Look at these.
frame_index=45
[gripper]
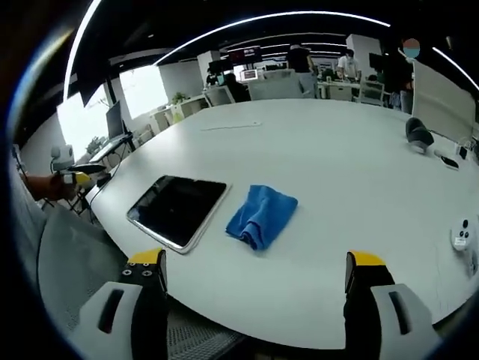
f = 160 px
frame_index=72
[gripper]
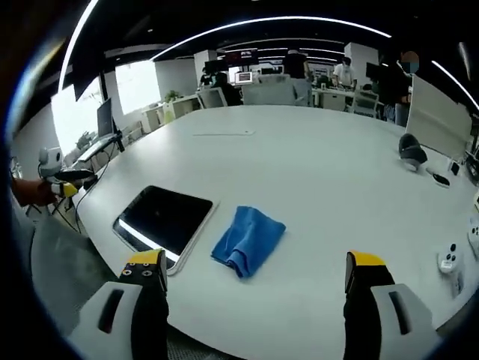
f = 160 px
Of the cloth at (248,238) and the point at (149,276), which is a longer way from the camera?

The cloth at (248,238).

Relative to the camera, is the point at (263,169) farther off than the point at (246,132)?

Nope.

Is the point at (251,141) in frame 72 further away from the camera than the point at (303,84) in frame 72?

Nope.

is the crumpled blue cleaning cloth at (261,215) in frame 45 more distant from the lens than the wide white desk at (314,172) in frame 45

Nope.

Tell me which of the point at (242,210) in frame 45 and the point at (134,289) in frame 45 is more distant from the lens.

The point at (242,210) in frame 45.

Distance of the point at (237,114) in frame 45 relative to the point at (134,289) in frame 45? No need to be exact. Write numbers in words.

Eight hundred seventy-one millimetres.

